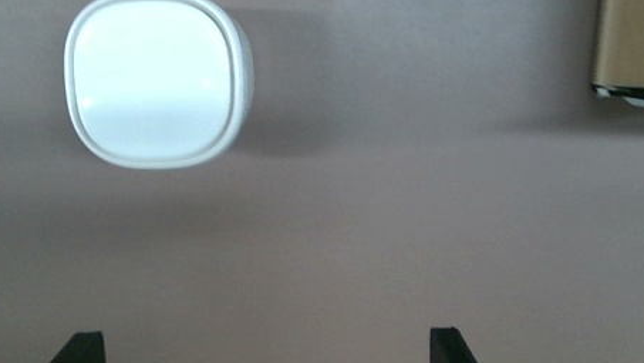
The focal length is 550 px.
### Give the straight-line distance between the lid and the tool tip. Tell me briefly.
The lid is 283 millimetres away.

